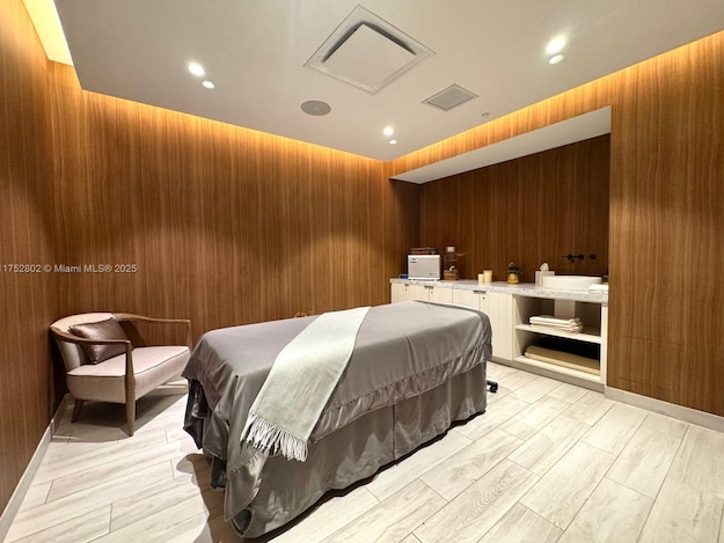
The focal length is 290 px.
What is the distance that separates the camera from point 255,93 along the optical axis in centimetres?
229

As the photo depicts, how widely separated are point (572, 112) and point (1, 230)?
3961 mm

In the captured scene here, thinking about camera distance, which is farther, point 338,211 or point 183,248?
point 338,211

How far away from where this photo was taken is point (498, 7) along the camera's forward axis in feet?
5.05

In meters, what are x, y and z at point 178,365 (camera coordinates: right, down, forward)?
(-1.55, 0.79, 2.47)

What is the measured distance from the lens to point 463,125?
2.94 meters

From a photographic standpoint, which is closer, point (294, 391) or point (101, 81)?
point (294, 391)

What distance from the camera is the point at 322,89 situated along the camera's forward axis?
2266 mm

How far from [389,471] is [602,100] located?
3216mm

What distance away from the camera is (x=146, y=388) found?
2.15m

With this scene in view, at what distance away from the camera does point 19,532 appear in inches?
52.3

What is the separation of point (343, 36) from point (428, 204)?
319 centimetres

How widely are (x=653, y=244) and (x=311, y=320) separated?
2.60 metres

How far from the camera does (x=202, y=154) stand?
2.95m

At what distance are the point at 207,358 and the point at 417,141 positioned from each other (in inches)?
120

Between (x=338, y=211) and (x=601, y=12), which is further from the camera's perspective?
(x=338, y=211)

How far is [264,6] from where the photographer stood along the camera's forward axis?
1.50 m

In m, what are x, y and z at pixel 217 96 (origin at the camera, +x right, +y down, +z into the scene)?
(-1.17, -1.40, 2.33)

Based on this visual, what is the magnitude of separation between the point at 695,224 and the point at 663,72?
113 cm

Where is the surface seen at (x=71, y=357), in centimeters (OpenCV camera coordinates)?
(-211, 62, 211)

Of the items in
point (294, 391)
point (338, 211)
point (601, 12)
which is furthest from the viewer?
point (338, 211)

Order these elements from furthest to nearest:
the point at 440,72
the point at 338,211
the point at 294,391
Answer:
1. the point at 338,211
2. the point at 440,72
3. the point at 294,391

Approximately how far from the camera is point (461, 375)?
216 centimetres
